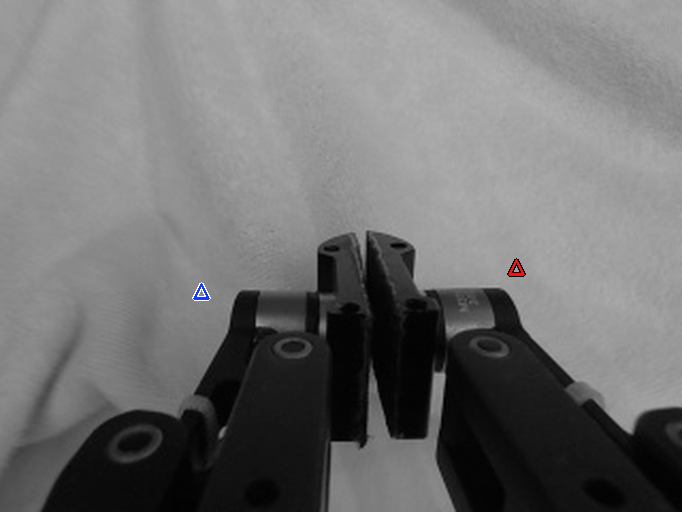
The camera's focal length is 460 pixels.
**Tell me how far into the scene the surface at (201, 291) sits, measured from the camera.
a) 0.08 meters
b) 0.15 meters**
b

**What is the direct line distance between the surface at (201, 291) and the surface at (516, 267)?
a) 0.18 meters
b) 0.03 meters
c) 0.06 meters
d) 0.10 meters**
d

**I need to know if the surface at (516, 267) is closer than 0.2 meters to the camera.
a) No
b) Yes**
b

